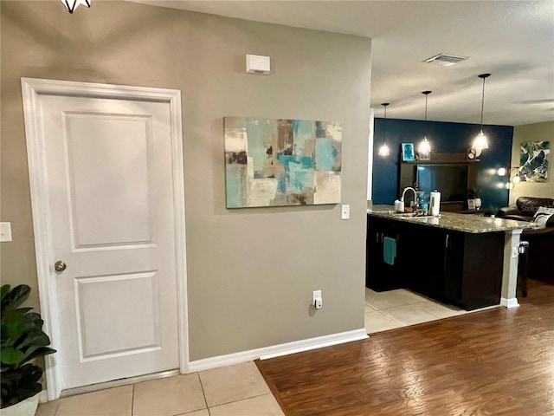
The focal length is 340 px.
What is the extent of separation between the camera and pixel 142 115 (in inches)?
89.7

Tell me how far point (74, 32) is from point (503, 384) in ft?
12.0

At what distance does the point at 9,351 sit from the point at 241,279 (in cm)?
141

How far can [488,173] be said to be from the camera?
26.4ft

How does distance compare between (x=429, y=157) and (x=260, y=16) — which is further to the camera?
(x=429, y=157)

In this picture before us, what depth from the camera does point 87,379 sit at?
2.33 metres

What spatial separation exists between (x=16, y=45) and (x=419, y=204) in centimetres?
461

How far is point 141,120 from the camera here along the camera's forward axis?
228 cm

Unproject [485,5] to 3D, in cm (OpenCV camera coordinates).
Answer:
(141, -137, 227)

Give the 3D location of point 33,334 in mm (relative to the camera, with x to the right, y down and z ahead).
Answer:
(-1339, 697, 1850)

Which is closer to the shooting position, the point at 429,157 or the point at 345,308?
the point at 345,308

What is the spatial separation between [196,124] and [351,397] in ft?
6.97

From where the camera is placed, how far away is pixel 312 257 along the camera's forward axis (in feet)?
9.15

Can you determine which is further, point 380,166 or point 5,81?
point 380,166

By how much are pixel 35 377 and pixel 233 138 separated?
1.87 meters

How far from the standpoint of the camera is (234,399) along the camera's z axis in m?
2.21

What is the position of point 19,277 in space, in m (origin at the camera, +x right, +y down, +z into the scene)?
(-1.61, 0.44, 2.10)

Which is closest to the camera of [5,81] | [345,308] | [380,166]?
[5,81]

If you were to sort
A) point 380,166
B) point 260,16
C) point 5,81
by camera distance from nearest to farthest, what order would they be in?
point 5,81
point 260,16
point 380,166

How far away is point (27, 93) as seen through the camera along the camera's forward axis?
200 centimetres

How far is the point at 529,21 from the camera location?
98.7 inches

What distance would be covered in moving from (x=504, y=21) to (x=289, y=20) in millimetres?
1601

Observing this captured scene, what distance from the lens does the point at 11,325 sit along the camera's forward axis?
1.74 metres
